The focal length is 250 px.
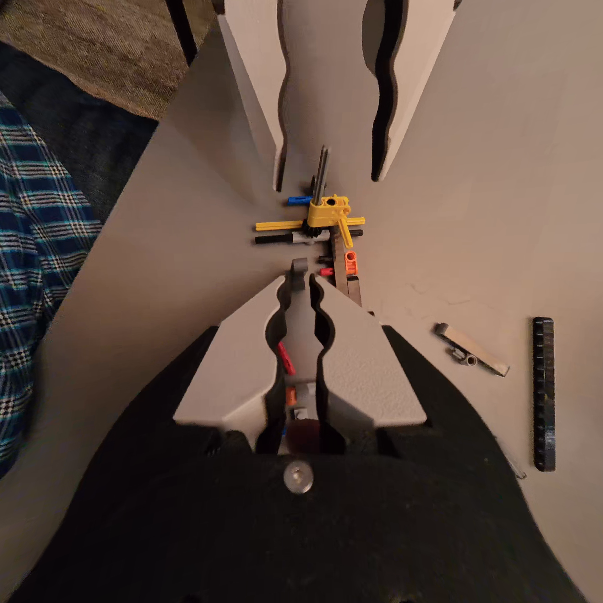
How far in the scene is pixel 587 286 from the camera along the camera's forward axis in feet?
0.611

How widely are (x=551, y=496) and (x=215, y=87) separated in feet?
1.180

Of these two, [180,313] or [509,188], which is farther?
[509,188]

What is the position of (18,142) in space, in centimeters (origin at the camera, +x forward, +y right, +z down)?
(15.4, -17.2, -9.7)

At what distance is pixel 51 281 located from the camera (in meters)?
0.158

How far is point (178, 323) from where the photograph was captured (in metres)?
0.157

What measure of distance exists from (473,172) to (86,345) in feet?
0.924

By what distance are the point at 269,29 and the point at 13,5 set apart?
58.24 inches

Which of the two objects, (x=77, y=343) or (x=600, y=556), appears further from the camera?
(x=600, y=556)

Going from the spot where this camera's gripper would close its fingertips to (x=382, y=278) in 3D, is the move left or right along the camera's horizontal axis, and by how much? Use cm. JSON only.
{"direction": "right", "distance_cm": 5.5}

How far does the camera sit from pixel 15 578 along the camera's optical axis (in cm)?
14.0

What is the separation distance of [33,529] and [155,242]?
176 millimetres

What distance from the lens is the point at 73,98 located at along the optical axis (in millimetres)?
182

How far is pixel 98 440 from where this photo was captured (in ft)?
0.487

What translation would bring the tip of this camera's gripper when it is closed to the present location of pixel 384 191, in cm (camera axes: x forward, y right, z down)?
(2.4, 5.7, -6.2)

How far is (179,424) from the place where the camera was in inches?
2.45

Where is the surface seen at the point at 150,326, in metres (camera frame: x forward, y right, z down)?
(0.156, -0.093, 0.015)

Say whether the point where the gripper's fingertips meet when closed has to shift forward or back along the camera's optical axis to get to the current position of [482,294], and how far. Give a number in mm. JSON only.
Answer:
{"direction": "forward", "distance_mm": 26}

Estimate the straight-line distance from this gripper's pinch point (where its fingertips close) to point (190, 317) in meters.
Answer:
0.075

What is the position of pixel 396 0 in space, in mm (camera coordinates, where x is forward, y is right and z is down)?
(94, 35, -112)

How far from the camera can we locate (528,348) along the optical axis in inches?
7.05

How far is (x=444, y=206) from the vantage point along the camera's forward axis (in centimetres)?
18.0

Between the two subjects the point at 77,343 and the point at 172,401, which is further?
the point at 77,343

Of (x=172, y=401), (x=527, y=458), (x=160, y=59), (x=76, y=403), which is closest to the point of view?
(x=172, y=401)

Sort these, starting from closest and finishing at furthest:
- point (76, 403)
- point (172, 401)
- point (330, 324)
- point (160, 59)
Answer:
point (172, 401) < point (330, 324) < point (76, 403) < point (160, 59)

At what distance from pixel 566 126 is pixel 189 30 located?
63.9 cm

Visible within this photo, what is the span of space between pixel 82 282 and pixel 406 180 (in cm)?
22.1
